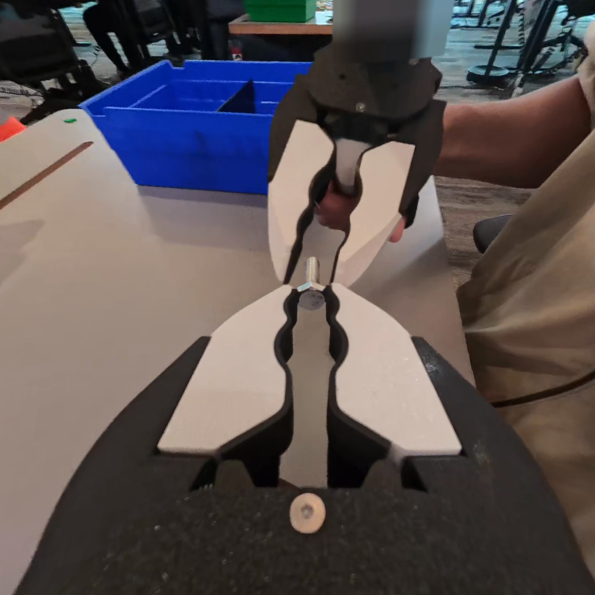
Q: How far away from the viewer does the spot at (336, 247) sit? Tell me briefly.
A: Maybe 334 mm.
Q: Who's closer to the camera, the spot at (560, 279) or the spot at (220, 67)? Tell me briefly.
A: The spot at (560, 279) is the nearer one.
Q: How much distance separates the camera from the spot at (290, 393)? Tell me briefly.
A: It's roughly 75 mm from the lens.
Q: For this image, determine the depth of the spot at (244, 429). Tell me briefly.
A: About 66 mm from the camera.
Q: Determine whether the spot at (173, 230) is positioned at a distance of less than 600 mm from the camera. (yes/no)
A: yes
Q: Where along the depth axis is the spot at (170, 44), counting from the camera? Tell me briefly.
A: Approximately 3838 mm.
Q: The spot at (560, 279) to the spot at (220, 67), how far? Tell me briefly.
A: Just about 547 mm.
